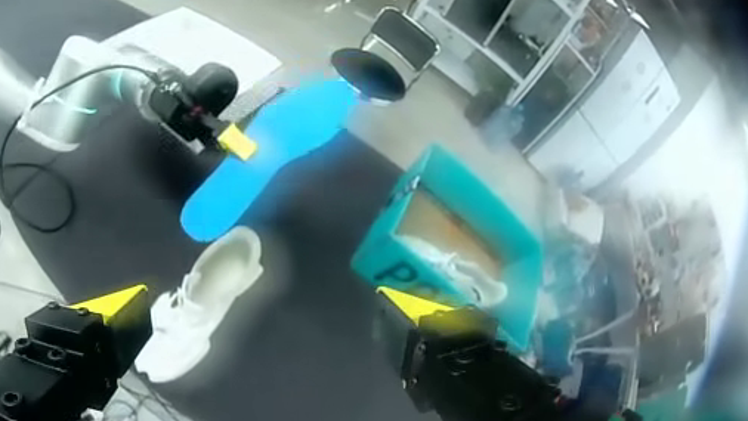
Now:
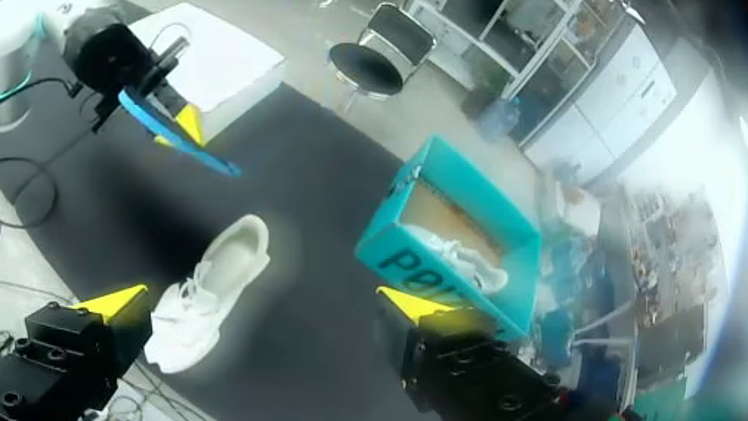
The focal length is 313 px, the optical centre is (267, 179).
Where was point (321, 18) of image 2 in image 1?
[324, 23]
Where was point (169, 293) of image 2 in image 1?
[160, 301]
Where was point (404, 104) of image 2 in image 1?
[406, 110]
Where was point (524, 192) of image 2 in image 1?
[526, 200]
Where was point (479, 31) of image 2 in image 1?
[483, 37]
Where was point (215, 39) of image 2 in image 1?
[214, 43]
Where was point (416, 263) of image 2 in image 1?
[412, 276]
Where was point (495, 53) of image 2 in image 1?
[500, 59]
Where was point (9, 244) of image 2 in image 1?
[8, 246]
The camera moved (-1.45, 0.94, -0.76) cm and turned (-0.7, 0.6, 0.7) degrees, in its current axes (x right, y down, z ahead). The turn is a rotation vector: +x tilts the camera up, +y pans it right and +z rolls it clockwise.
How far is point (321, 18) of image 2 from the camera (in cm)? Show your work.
Match in image 1: (324, 23)
Lens distortion: too large to triangulate
Estimated depth ≈ 261.6 cm
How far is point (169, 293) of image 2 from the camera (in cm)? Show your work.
Match in image 1: (160, 301)
Lens distortion: too large to triangulate
Estimated depth ≈ 47.0 cm
